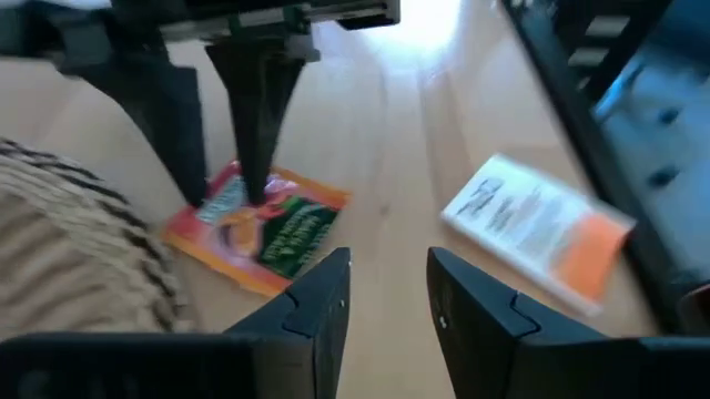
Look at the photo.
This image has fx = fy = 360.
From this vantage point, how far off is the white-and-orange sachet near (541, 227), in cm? roughly 19.2 cm
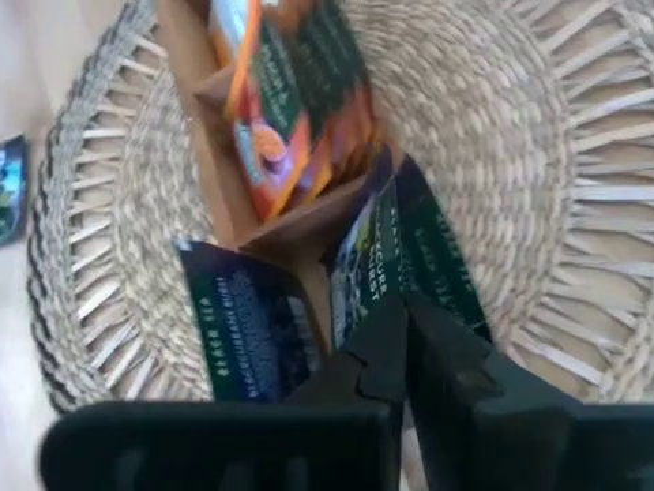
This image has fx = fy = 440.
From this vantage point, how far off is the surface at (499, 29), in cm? roughly 20.8 cm
